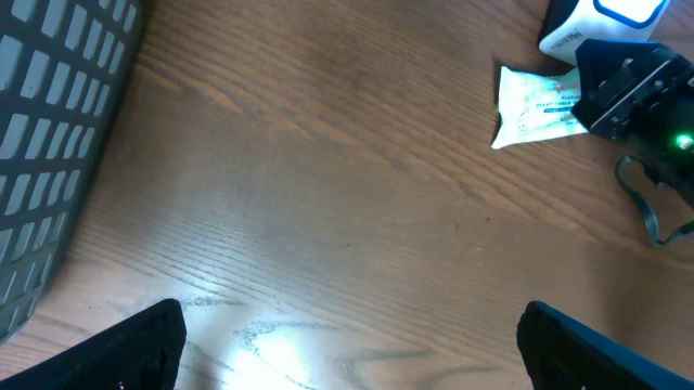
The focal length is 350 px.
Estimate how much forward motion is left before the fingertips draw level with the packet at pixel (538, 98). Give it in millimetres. About 333 millimetres, forward only.
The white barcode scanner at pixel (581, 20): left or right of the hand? Right, I think.
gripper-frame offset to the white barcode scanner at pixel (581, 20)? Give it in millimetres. It's 231 millimetres to the right, 77 millimetres up and 318 millimetres forward in the gripper's frame.
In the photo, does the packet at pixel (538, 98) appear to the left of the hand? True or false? False.
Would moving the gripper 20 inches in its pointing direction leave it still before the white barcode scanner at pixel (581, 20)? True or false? False.
